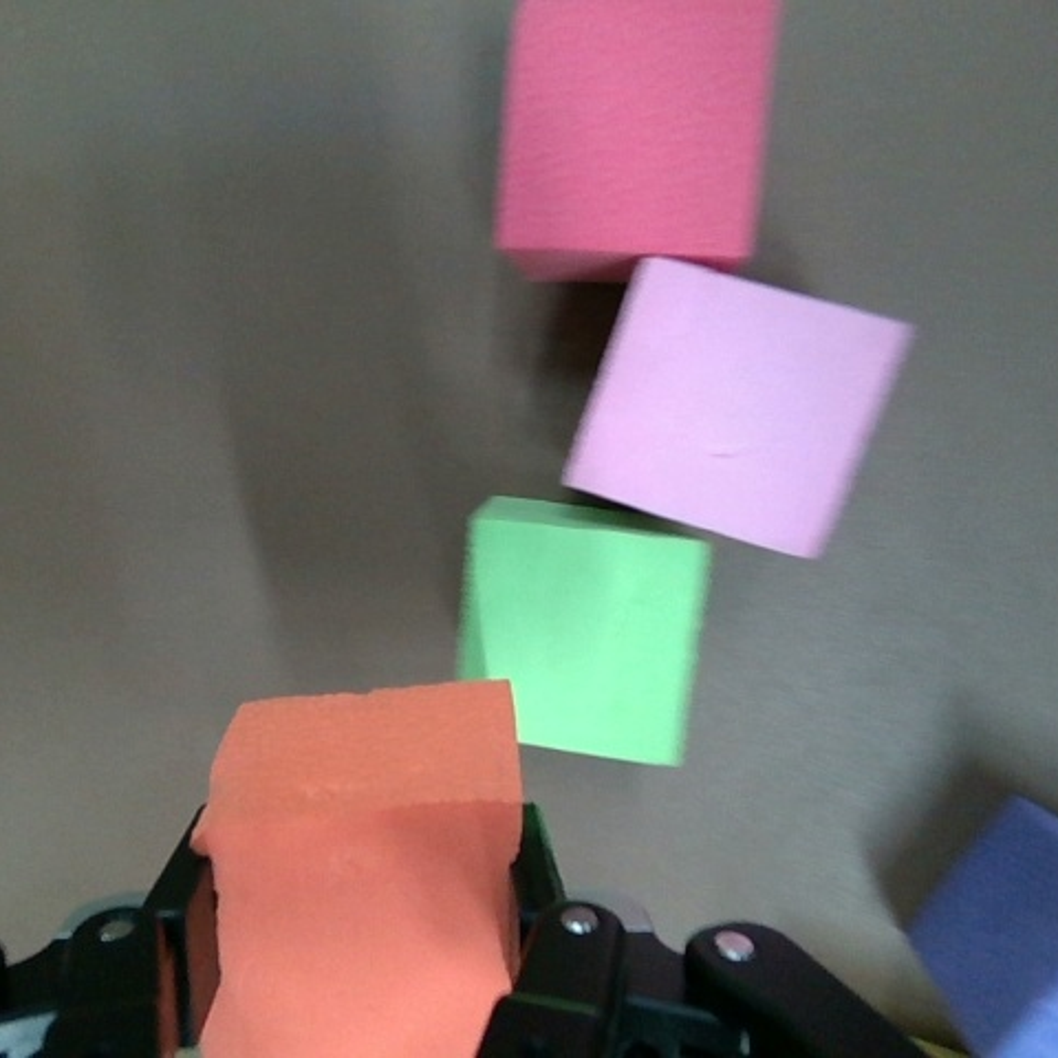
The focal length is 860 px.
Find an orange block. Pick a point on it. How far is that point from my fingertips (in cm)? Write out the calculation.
Where the fingertips would meet: pixel (369, 843), depth ≈ 16.4 cm
Orange block: pixel (360, 827), depth ≈ 13.3 cm
Ahead = object depth − fingertip depth = 13.3 − 16.4 = -3.1 cm
Right of the fingertips ≈ 0.1 cm
Down from the fingertips ≈ -1.4 cm
Total distance = √(ahead² + right² + down²) = √((-3.1)² + 0.1² + (-1.4)²) = 3.4 cm
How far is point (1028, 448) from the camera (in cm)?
24.6
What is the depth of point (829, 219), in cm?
25.2
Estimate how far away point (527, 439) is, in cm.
27.7
